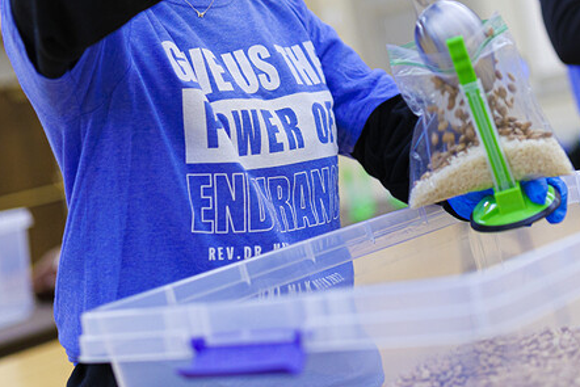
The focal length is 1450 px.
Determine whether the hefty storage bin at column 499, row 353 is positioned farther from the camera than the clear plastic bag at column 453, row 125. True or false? False
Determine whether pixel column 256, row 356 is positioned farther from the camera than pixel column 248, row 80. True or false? False
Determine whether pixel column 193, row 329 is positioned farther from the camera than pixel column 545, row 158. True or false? False
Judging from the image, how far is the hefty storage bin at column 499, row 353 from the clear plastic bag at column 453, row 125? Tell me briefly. Estimated: 34cm.
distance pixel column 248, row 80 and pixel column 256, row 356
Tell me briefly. Roughly 49cm in a straight line.
